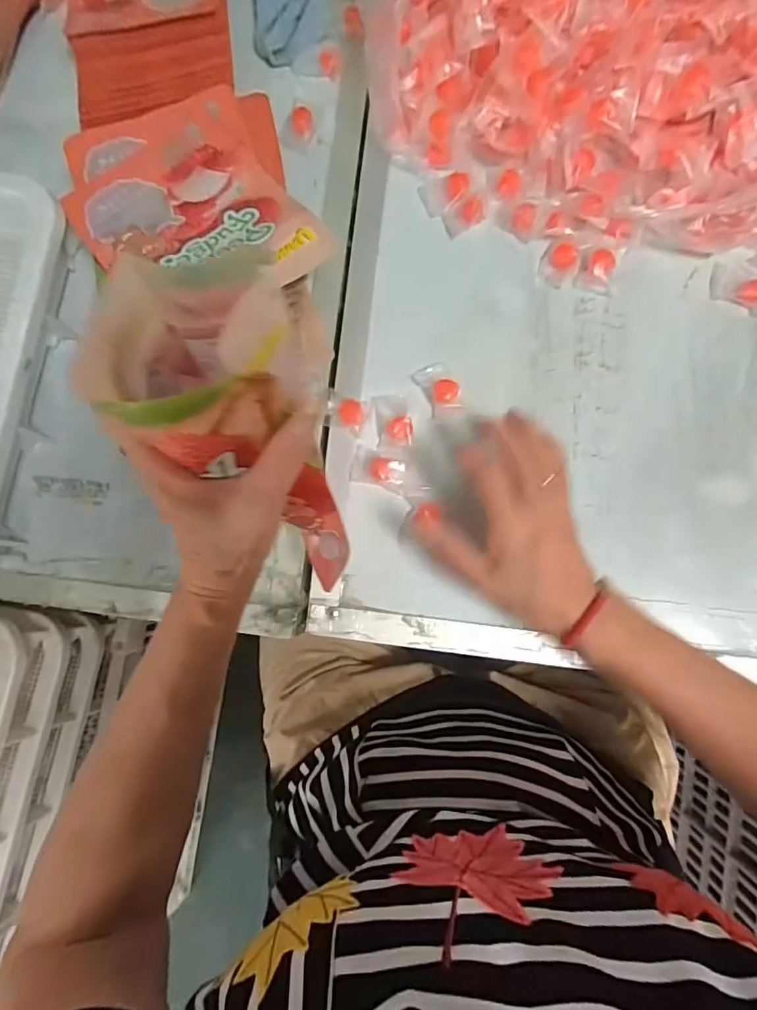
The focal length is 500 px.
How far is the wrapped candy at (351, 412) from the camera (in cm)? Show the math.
Endpoints: (325, 415), (374, 415)
Actual size ≈ 4.2 cm
Size in the image = 374 − 325 = 49 px
Distance = focal length × actual size ÷ size in the image = 500 × 4.2 ÷ 49 = 42.9 cm
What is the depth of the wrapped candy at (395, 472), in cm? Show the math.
Endpoints: (350, 468), (431, 495)
Actual size ≈ 7.1 cm
Size in the image = √((431 − 350)² + (495 − 468)²) = 85 px
Distance = focal length × actual size ÷ size in the image = 500 × 7.1 ÷ 85 = 41.8 cm
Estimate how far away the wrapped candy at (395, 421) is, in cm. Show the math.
Endpoints: (392, 397), (393, 445)
Actual size ≈ 4.0 cm
Size in the image = √((393 − 392)² + (445 − 397)²) = 48 px
Distance = focal length × actual size ÷ size in the image = 500 × 4.0 ÷ 48 = 41.7 cm
